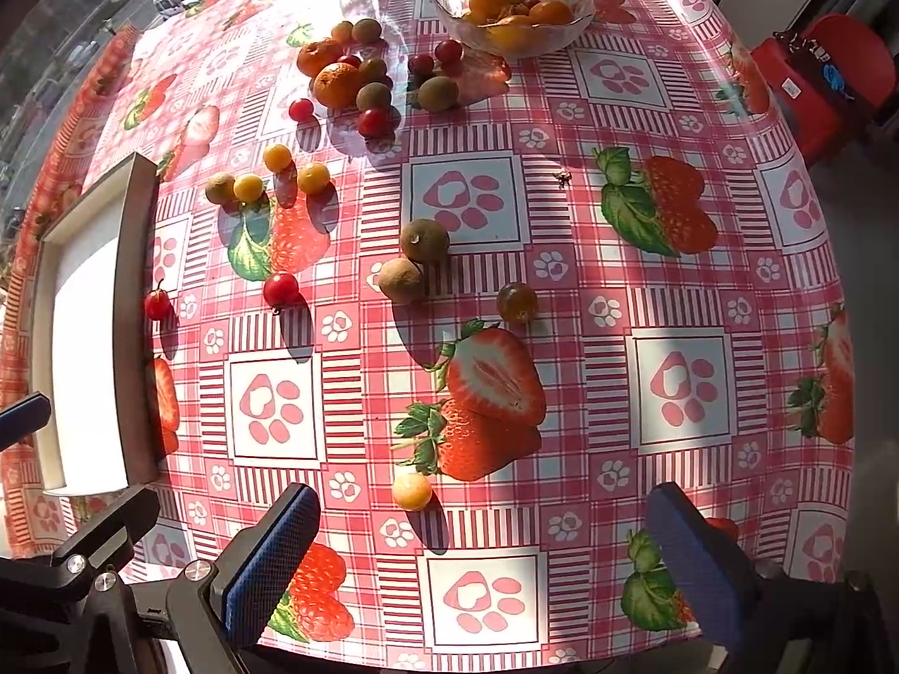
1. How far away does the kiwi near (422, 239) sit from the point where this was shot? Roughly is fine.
20 centimeters.
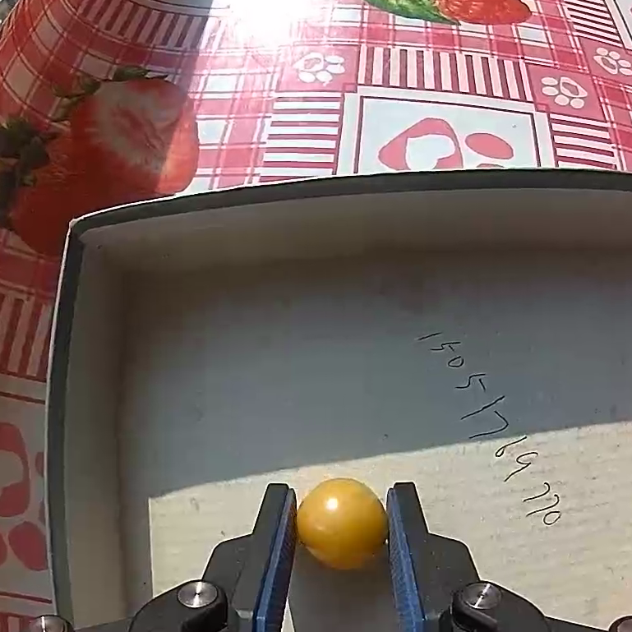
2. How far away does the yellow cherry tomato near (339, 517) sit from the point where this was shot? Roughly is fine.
11 centimeters.
